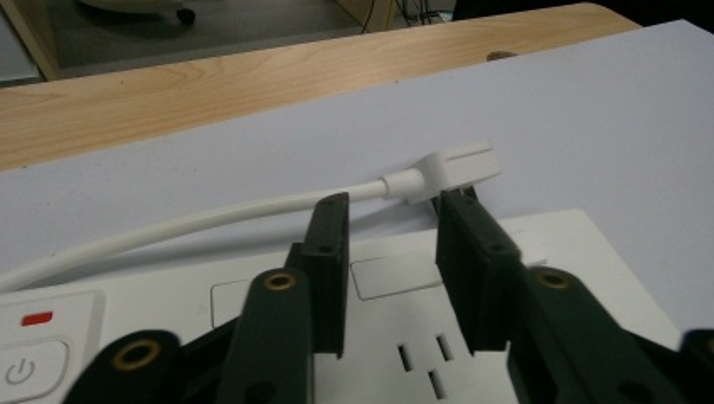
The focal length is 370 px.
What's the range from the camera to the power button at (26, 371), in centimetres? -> 8.9 centimetres
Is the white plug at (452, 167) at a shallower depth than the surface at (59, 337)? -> no
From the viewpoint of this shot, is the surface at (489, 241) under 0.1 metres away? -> yes
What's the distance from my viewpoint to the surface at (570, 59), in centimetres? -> 30.8 centimetres
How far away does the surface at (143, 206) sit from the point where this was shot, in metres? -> 0.156 metres
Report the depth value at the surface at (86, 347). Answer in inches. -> 3.7 inches
